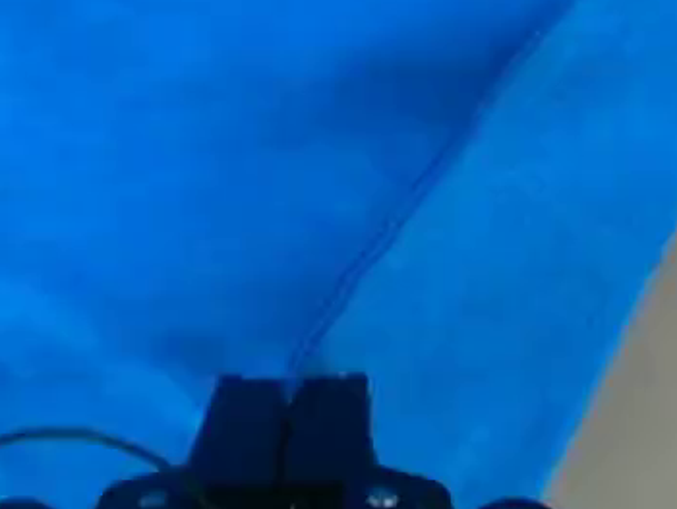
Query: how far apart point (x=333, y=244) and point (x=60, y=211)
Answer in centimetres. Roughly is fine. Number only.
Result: 10
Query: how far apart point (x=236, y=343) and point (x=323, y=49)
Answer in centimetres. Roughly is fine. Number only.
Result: 12
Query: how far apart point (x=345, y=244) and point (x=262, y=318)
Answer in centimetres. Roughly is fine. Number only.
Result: 4
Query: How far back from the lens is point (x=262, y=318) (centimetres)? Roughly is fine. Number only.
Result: 28
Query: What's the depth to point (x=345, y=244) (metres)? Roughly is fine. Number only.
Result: 0.27
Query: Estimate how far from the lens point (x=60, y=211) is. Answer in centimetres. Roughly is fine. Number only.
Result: 27
